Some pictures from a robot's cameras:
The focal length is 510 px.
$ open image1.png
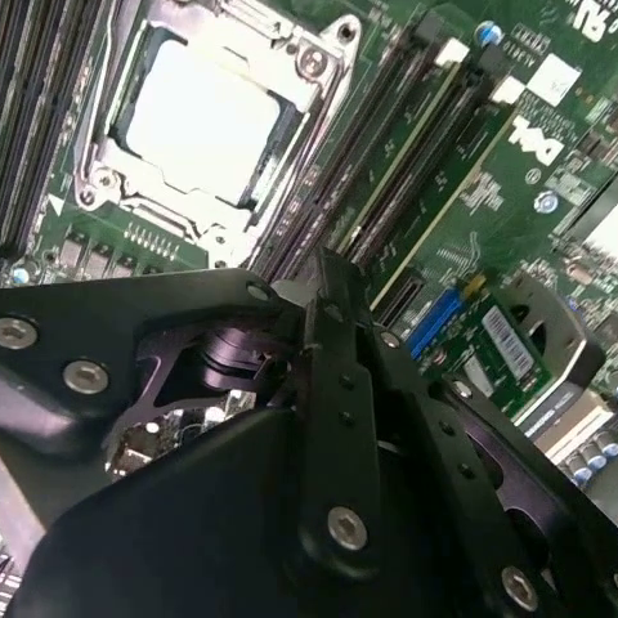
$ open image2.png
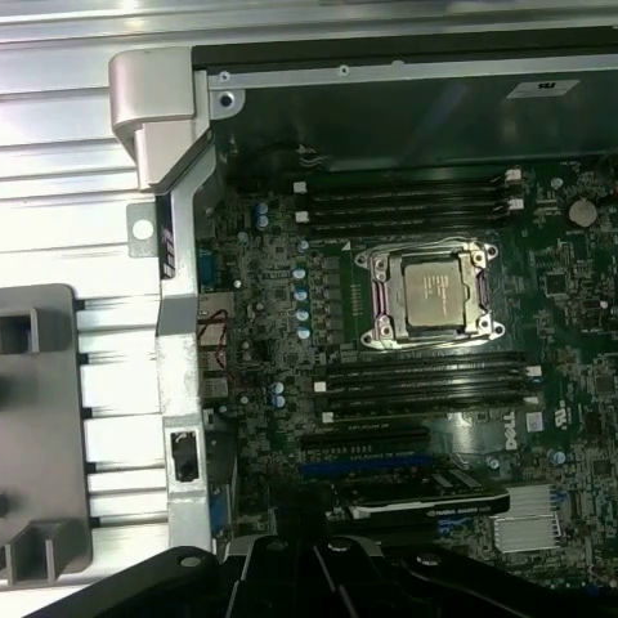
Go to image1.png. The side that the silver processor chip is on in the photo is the left.
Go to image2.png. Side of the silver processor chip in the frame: right.
